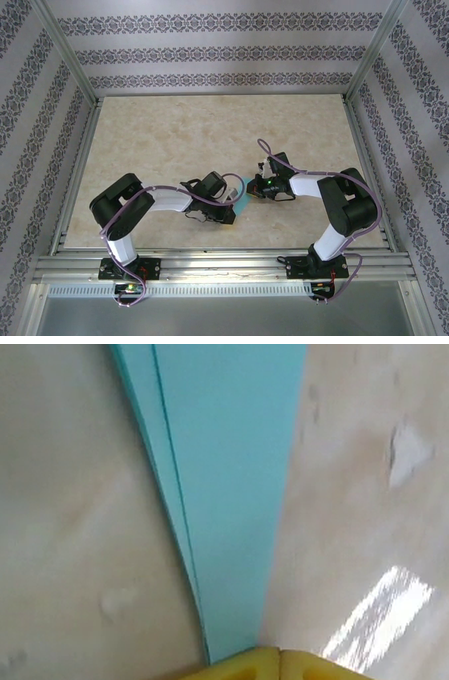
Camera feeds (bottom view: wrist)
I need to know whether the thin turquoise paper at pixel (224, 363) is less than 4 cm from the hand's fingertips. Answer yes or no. no
